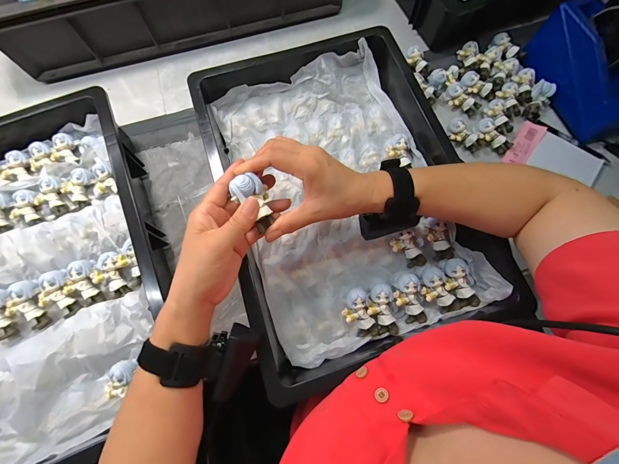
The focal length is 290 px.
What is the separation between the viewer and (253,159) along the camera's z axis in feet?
0.882

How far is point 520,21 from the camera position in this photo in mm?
461

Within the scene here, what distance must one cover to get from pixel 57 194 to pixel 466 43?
25.59 inches

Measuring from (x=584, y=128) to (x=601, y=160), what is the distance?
5.1 cm

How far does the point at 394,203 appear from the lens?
11.67 inches

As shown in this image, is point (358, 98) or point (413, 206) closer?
point (413, 206)

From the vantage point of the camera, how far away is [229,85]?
1.369ft

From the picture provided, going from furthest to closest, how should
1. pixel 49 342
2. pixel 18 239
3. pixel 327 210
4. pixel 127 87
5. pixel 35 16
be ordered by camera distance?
pixel 127 87
pixel 35 16
pixel 18 239
pixel 49 342
pixel 327 210

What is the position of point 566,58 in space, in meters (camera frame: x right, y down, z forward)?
(0.344, -0.232, 0.382)

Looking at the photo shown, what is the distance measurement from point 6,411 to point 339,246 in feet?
1.359

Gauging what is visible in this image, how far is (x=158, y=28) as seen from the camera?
457 mm

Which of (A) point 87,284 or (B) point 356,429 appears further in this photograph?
(A) point 87,284

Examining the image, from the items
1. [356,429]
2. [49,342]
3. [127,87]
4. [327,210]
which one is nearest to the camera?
[356,429]

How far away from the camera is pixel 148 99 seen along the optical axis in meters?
0.476

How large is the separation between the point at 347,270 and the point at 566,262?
219mm

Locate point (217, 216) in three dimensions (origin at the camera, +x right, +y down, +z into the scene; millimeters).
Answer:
(-84, -14, 264)

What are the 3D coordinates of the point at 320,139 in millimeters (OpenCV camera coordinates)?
(17, -141, 434)

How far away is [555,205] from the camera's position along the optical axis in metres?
0.267

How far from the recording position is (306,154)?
0.273m

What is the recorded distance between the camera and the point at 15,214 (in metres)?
0.367

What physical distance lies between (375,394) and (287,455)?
0.088 m

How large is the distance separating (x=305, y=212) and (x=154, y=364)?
0.182 metres

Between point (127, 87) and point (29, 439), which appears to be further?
point (127, 87)
